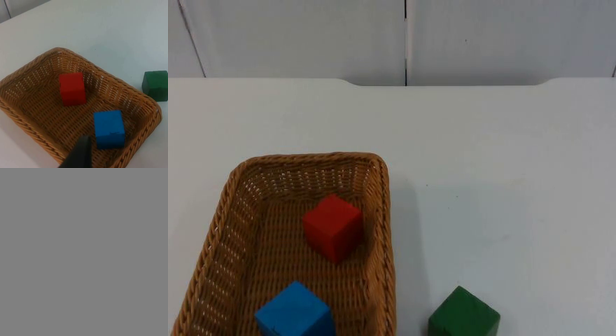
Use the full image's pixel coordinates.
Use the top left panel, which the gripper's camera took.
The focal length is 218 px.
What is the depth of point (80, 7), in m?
0.745
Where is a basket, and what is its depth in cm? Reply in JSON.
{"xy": [24, 107], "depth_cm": 46.9}
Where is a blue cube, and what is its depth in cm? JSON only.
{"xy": [109, 128], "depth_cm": 37.6}
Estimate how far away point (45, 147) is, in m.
0.355
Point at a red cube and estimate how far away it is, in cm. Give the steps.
Location: (72, 88)
Opposite edges: (70, 73), (74, 105)
Size in the image = sqrt((74 - 70)**2 + (105 - 73)**2) = 32 px
Physical size ~ 6.9 cm
Depth = focal length * physical size / size in the image = 218 * 6.9 / 32 = 47.0 cm
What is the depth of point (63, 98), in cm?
44.8
